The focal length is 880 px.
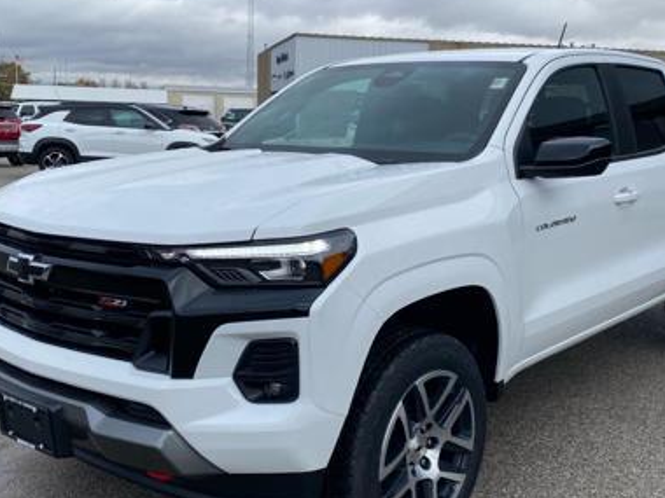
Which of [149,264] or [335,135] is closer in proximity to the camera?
[149,264]

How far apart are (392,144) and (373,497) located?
157cm

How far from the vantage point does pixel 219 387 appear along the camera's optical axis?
100 inches

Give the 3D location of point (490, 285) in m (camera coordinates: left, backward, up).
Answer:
(-0.59, -3.24, -0.14)

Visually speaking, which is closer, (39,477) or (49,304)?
(49,304)

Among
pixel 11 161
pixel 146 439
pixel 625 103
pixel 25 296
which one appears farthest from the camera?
pixel 11 161

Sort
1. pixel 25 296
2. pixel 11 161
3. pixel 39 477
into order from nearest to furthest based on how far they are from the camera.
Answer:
1. pixel 25 296
2. pixel 39 477
3. pixel 11 161

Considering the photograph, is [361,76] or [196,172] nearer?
[196,172]

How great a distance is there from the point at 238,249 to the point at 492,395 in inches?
55.5

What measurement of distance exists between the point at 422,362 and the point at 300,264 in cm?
63

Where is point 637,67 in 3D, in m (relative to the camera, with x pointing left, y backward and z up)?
(-1.67, -4.82, 1.00)

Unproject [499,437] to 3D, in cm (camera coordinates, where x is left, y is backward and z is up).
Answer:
(-82, -429, -93)

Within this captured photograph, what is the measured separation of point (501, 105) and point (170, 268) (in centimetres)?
171

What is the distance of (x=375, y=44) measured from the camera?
48617mm

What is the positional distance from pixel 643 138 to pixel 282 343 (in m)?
2.84

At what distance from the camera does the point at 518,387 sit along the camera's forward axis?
5059 mm

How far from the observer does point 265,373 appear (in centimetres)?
257

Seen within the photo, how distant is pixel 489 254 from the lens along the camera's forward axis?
3229 millimetres

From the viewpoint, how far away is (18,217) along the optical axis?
10.0 feet

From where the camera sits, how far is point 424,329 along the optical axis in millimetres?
3062

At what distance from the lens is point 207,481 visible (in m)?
2.61

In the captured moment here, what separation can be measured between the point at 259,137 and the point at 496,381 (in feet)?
5.78

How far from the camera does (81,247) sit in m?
2.80
